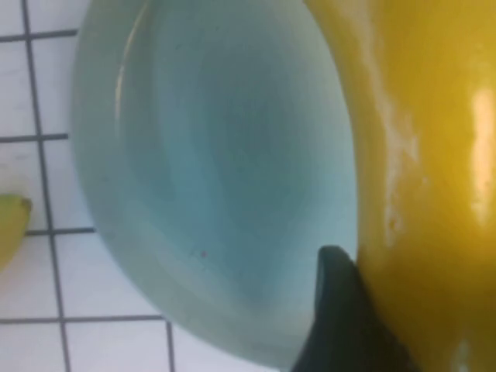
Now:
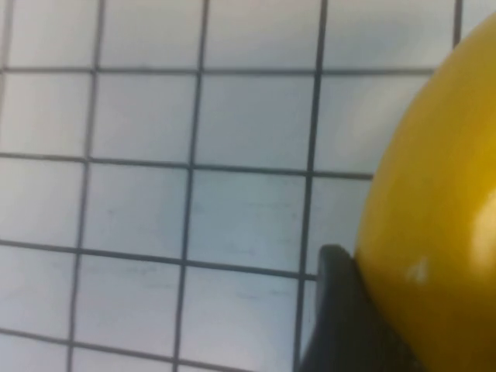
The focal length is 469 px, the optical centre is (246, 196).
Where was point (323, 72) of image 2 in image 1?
out of view
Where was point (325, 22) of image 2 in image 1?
out of view
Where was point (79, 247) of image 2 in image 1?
out of view
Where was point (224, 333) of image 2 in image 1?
out of view
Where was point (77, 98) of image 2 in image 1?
out of view
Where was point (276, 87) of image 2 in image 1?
out of view
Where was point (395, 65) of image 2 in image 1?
out of view
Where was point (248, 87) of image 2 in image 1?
out of view
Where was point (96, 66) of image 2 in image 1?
out of view
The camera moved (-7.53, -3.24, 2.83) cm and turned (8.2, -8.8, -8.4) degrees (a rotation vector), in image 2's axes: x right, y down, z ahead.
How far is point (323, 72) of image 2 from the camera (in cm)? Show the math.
Match in image 1: out of view, so can't triangulate
Depth by eye ≈ 18.0 cm
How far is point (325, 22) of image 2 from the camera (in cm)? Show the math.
Match in image 1: out of view, so can't triangulate
Depth by eye ≈ 18.1 cm
